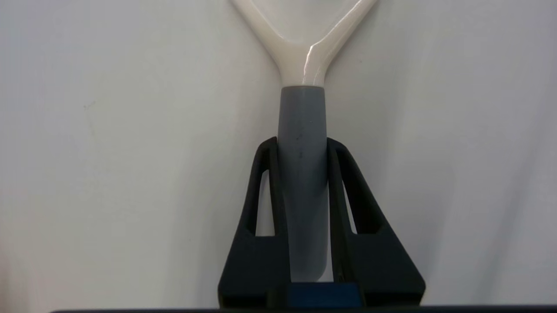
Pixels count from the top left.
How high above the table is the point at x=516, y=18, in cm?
0.0 cm
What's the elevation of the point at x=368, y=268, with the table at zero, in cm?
6.5 cm
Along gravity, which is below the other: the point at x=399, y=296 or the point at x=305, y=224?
the point at x=305, y=224
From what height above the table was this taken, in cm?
12.8 cm
